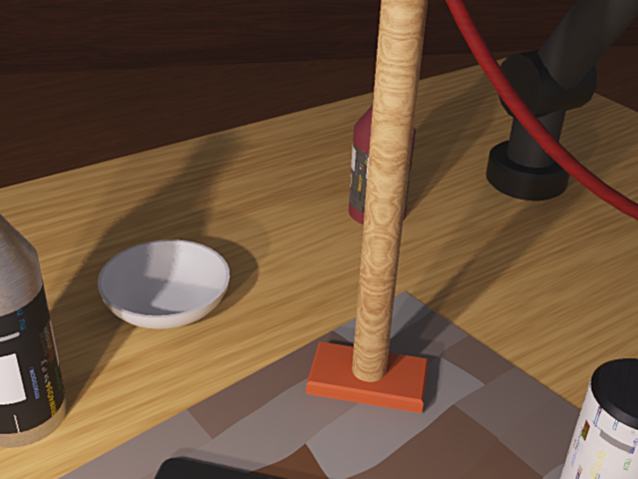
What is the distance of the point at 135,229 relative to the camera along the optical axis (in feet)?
2.818

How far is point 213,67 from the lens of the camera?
111.26 inches

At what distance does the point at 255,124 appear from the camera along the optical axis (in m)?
1.077

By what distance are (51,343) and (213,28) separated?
2324 millimetres

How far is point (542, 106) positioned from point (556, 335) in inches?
10.45

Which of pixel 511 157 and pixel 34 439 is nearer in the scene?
pixel 34 439

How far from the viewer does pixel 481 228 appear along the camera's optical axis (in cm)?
88.5

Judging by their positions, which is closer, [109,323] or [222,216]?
[109,323]

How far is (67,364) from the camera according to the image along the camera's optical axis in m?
0.685

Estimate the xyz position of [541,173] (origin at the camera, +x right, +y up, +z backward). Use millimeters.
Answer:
(255, 76, -921)

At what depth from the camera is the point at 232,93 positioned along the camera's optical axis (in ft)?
8.695

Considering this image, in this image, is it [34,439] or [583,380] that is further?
[583,380]

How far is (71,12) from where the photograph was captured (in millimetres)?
2641

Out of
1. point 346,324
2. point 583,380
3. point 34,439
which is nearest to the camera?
point 34,439

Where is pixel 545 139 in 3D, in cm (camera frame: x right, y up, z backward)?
(14.7, 6.5, -52.2)

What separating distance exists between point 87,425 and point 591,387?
377mm

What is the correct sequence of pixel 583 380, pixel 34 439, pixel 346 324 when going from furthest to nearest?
1. pixel 346 324
2. pixel 583 380
3. pixel 34 439

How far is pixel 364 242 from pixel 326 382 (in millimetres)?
133

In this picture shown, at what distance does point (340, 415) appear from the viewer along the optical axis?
0.645 m

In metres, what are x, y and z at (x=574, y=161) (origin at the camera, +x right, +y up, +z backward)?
(0.168, 0.051, -0.529)

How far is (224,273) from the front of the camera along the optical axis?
75.0cm

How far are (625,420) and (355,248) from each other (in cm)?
39.6

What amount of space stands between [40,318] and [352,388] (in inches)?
9.71
